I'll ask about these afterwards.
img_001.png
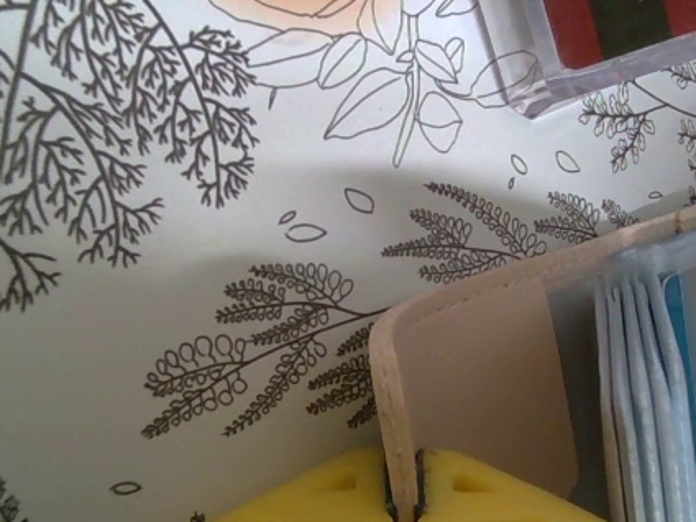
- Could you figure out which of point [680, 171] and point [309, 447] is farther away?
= point [680, 171]
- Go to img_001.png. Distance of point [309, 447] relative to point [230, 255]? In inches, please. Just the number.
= 1
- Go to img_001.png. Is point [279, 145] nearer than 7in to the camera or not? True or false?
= True.
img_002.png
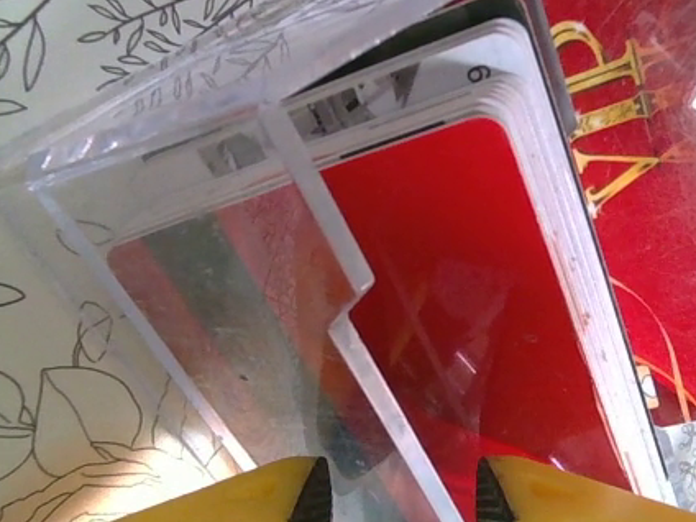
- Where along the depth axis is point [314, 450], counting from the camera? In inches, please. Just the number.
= 4
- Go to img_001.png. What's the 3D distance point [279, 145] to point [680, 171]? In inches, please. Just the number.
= 4
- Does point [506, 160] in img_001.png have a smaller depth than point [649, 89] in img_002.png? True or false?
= False.
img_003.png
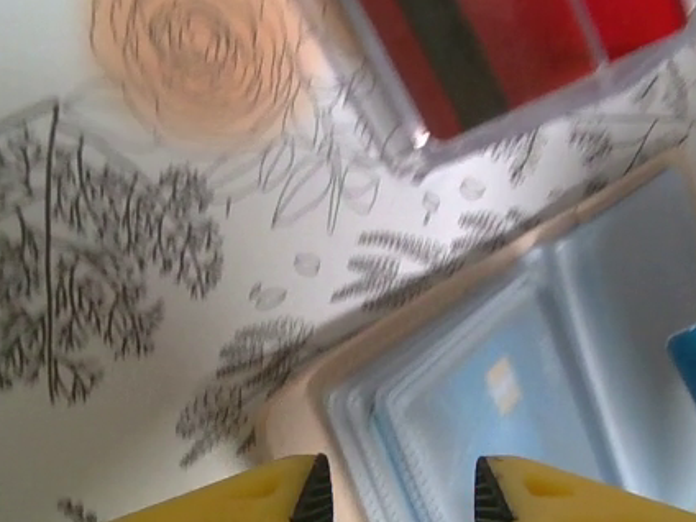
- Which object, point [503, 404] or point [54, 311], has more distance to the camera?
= point [503, 404]
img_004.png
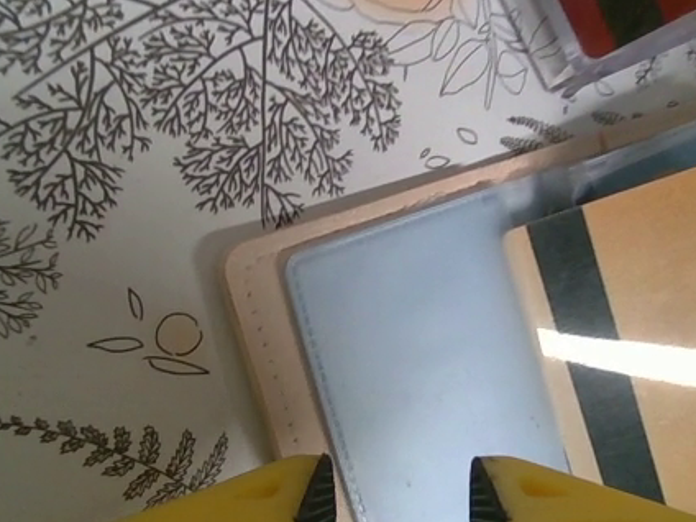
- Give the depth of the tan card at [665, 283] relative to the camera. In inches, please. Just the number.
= 5
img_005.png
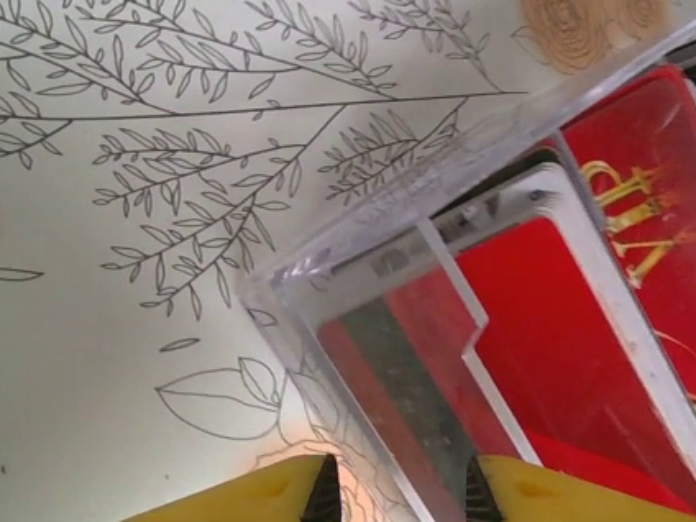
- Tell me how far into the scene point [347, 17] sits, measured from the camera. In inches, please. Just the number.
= 6
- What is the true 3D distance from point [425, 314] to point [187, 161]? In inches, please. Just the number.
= 2
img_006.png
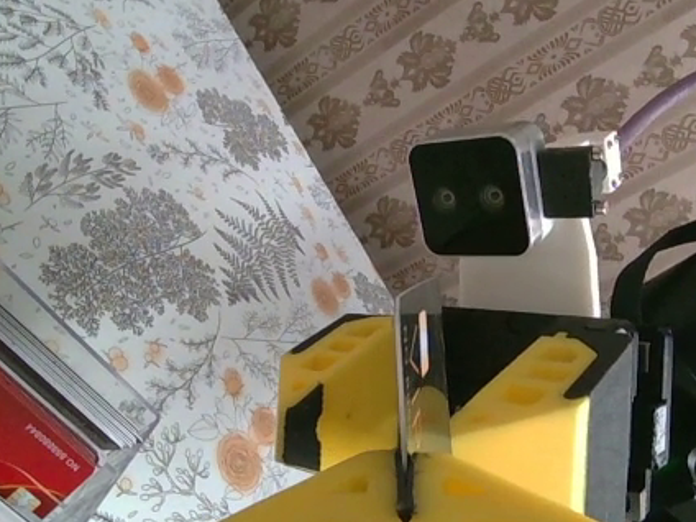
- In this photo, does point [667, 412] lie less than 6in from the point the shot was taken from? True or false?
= False.
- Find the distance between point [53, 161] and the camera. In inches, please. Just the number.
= 16
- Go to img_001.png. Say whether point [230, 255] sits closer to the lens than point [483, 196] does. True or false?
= True.
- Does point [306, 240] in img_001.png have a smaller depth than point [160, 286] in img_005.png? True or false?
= True.
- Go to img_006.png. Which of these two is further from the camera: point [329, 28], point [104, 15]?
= point [329, 28]
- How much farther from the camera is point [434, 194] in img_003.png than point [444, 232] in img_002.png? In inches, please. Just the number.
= 3
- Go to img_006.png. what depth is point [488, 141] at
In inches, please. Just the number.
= 8
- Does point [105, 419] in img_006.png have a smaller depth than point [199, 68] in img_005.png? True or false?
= False.
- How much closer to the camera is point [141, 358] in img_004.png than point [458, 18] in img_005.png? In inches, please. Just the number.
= 3
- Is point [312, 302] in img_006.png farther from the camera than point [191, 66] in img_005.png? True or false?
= True.
